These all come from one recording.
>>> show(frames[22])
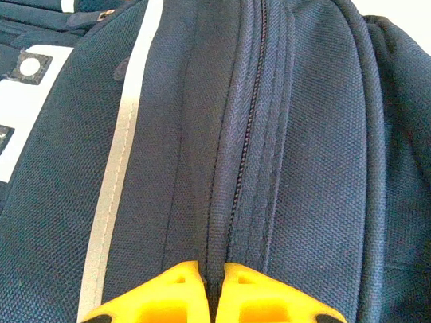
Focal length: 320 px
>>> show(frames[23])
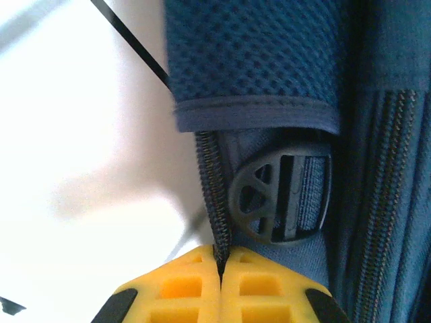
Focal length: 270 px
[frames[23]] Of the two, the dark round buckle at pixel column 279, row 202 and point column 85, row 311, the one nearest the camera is the dark round buckle at pixel column 279, row 202.
